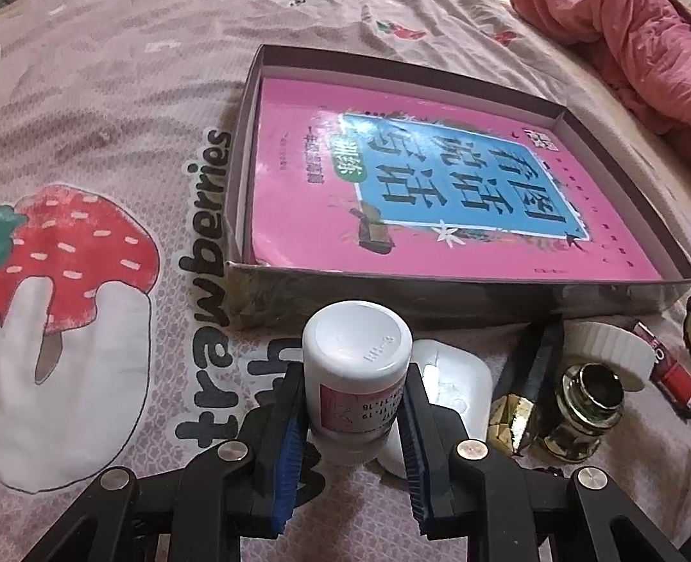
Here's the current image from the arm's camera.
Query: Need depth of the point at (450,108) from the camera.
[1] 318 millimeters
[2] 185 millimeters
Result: [1]
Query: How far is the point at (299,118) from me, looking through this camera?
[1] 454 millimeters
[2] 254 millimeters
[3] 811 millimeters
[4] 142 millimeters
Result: [2]
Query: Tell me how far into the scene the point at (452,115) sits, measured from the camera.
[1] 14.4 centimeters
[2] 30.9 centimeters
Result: [2]
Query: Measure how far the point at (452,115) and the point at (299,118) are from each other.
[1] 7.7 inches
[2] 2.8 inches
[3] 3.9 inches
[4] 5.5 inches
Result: [4]
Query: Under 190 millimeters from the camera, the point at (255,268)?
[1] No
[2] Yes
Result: [2]
